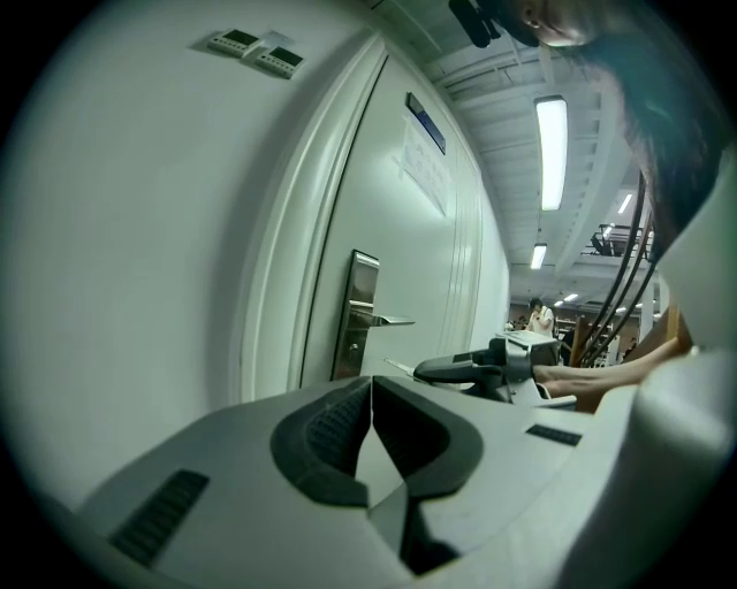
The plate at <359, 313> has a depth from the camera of 34.4 centimeters.
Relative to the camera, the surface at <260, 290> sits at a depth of 20.4 centimeters.
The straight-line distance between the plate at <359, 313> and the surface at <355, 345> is 6.7 centimeters.
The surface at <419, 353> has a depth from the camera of 55.5 centimeters.
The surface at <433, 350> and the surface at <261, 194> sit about 68.6 centimeters from each other.
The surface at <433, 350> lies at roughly 62.9 centimeters from the camera.
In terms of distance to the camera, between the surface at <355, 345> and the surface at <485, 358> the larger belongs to the surface at <355, 345>.
